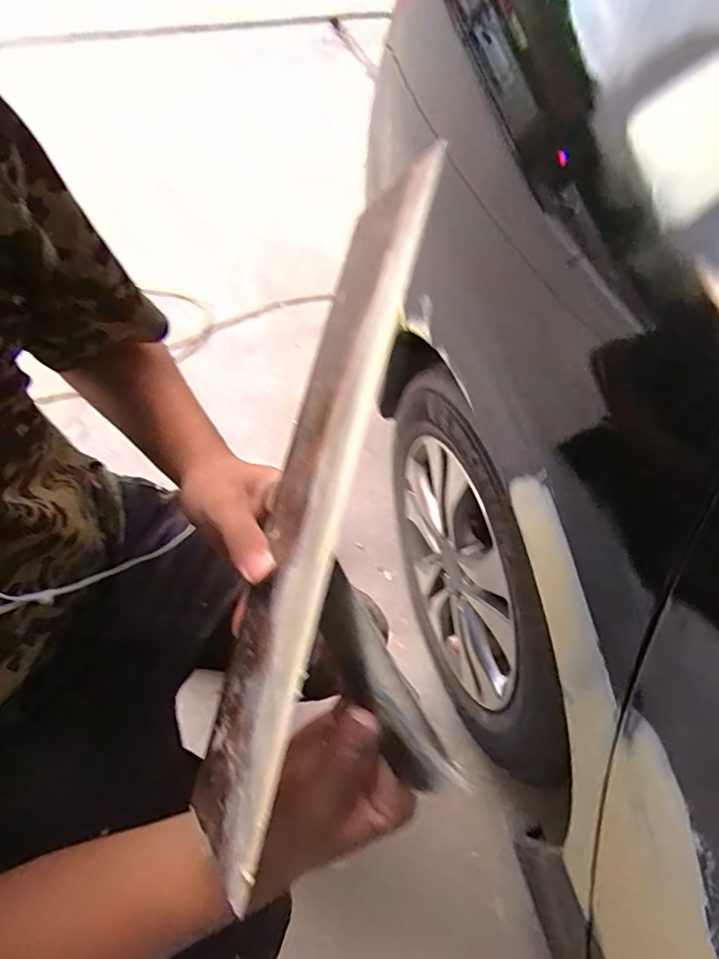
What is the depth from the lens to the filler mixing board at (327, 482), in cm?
26.8
